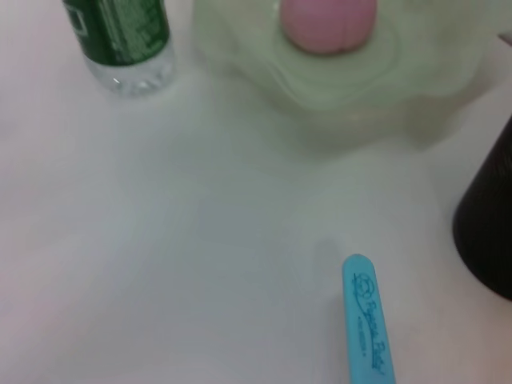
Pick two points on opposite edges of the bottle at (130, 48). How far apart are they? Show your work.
Physical size ≈ 5.5 cm
Endpoints: (81, 48), (172, 48)
Size in the image = 172 - 81 = 91 px
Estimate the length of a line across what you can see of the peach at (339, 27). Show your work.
Physical size ≈ 6.2 cm
Endpoints: (282, 27), (373, 27)
Size in the image = 373 - 282 = 91 px
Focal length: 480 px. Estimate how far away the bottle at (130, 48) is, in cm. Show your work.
Depth = focal length · physical size / size in the image = 480 · 5.5 / 91 = 29.0 cm
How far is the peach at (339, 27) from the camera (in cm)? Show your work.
Depth = focal length · physical size / size in the image = 480 · 6.2 / 91 = 32.7 cm
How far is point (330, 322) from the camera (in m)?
0.244
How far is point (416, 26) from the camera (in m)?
0.349
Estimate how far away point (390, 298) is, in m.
0.251
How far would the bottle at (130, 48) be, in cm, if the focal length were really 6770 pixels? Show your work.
Depth = focal length · physical size / size in the image = 6770 · 5.5 / 91 = 409.2 cm
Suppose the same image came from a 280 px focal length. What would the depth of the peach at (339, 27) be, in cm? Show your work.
Depth = focal length · physical size / size in the image = 280 · 6.2 / 91 = 19.1 cm
